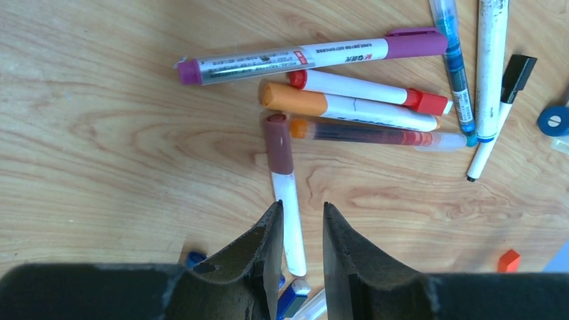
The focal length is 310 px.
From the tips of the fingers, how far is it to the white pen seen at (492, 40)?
15.3 centimeters

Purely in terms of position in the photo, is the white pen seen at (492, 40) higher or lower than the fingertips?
higher

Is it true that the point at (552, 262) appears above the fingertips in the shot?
no

